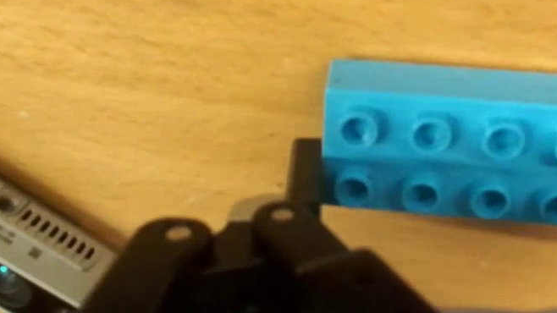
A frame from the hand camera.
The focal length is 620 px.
Going by depth from the camera, is pixel (183,140) the nearer one relative to pixel (473,150)? Reply YES or NO. Answer: NO
the camera and pixel (16,183) less than 30 centimetres apart? Reply YES or NO. Answer: YES
Estimate depth: pixel (514,8). Measure in cm. Round it. Spell it out. Answer: Fifteen centimetres
Looking at this photo, what's the depth of the blue block located at (466,140)? Measure in cm. Round it. Spell it out. Answer: Fourteen centimetres
